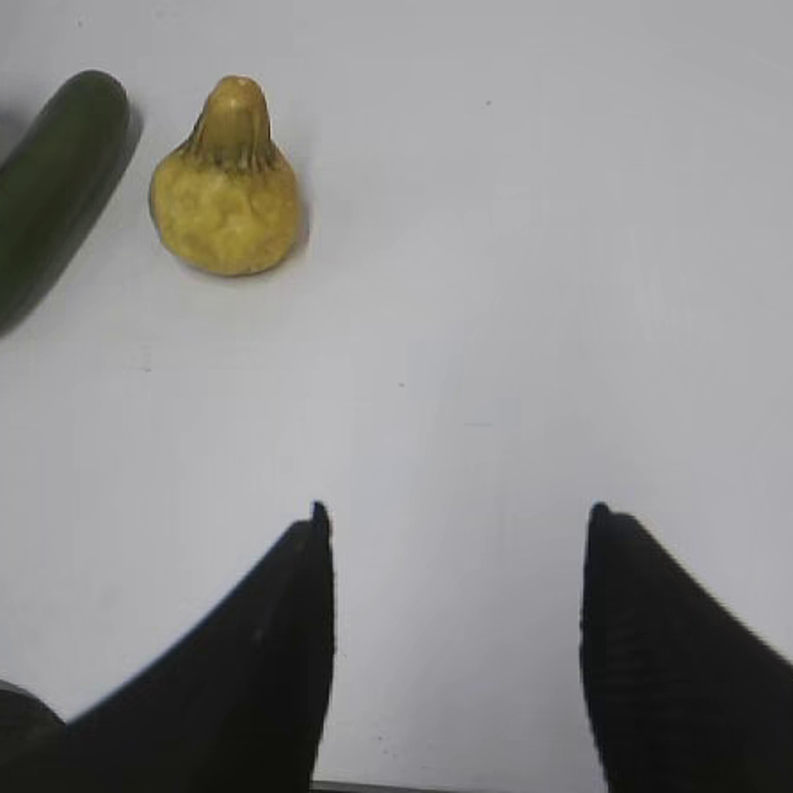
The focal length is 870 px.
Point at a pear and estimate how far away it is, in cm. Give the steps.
Position in the image: (228, 180)
Edges: (195, 125), (254, 274)
Apparent size = √((254 - 195)² + (274 - 125)²) = 160 px
Real size ≈ 6.9 cm
Depth = focal length × real size / apparent size = 870 × 6.9 / 160 = 37.5 cm
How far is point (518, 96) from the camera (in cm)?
52.2
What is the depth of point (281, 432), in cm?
38.3
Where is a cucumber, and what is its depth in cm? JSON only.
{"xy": [22, 212], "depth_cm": 39.6}
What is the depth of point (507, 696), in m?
0.325
